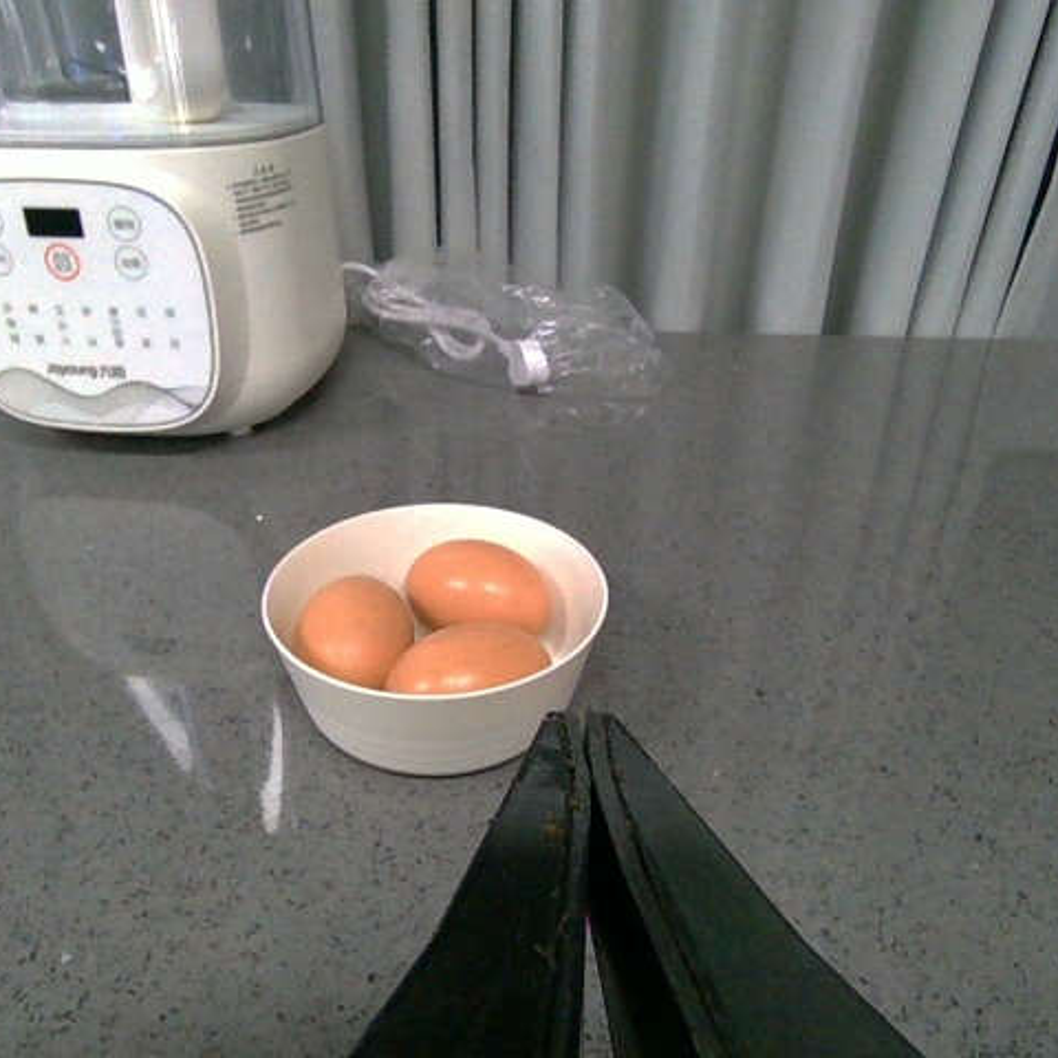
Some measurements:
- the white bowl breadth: 110 mm
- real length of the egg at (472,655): 50 mm
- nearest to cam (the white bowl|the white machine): The white bowl
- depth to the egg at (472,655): 280 mm
